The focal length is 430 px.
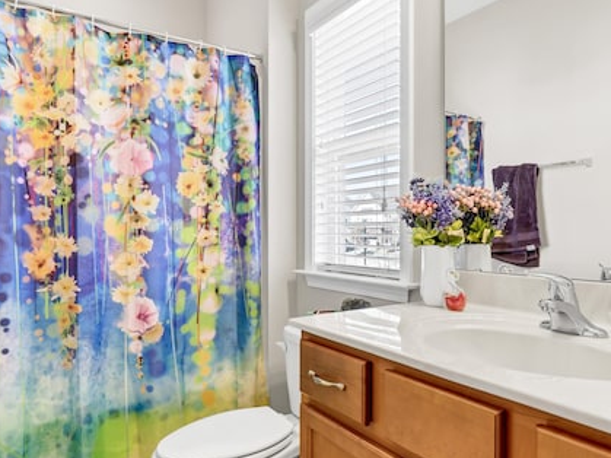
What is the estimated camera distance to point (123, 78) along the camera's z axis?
6.14ft

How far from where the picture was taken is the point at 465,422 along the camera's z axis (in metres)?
0.68

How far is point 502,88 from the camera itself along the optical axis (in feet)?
4.16

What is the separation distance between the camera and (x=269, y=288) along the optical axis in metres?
2.08

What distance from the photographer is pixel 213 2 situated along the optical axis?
277cm

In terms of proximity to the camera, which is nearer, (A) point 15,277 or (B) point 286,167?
(A) point 15,277

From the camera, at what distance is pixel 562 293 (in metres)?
0.95

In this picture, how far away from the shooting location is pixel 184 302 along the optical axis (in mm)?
1946

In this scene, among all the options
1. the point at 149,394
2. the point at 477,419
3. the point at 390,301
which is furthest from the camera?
the point at 149,394

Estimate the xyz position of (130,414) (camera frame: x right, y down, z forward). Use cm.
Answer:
(-72, 78, 185)

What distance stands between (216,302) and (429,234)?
1117mm

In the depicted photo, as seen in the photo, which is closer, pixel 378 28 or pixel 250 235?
pixel 378 28

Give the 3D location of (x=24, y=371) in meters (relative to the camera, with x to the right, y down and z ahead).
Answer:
(-1.03, 0.53, 1.68)

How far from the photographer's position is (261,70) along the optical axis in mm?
2141

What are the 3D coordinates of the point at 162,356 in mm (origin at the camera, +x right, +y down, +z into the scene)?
(-609, 553, 1908)

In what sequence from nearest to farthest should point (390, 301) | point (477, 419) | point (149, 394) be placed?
1. point (477, 419)
2. point (390, 301)
3. point (149, 394)

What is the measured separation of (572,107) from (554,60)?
5.8 inches

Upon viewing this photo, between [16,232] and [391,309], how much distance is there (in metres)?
1.38

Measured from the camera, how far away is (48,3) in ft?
8.00

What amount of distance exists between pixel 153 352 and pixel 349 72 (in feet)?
4.76

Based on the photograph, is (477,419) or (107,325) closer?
(477,419)

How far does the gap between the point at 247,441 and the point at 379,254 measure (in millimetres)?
807

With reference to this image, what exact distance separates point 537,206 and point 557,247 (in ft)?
0.43
